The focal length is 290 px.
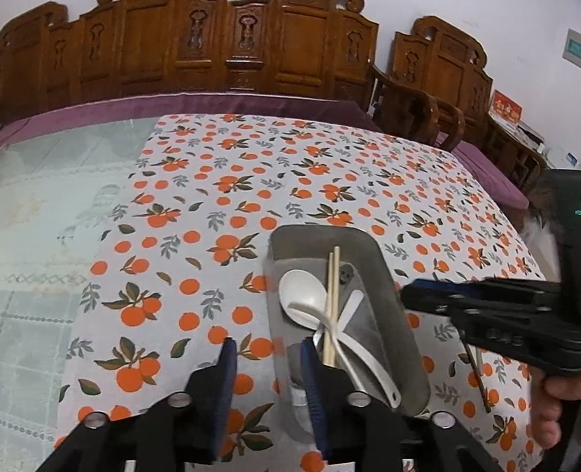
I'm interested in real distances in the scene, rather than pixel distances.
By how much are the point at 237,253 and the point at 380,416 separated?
281 mm

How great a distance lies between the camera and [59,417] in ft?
0.494

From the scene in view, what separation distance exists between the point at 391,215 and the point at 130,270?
1.272ft

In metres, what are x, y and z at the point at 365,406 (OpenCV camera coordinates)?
(0.022, 0.047, 0.068)

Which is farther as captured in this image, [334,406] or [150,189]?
[150,189]

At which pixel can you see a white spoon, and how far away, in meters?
(302, 291), 0.277 meters

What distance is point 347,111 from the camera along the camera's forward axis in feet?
3.743

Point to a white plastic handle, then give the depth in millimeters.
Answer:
(351, 307), 292 millimeters

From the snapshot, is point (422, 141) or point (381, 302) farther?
point (422, 141)

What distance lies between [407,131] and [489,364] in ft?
2.777

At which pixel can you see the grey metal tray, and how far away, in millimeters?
[395,311], 263 millimeters

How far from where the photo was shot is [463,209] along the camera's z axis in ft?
1.750

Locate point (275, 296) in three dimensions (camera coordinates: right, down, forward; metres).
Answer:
(-0.013, 0.056, 0.261)

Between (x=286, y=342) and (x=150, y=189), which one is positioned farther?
(x=150, y=189)

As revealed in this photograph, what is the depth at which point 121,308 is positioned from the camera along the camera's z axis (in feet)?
0.815

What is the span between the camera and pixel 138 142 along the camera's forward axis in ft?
1.613

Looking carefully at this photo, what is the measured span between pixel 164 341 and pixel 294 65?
1257 mm

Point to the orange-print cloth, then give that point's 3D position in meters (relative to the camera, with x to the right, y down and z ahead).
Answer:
[187, 256], at (-0.118, 0.022, 0.313)

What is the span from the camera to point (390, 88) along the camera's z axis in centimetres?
100.3

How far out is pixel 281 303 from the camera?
0.261m

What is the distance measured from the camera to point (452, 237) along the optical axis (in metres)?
0.448
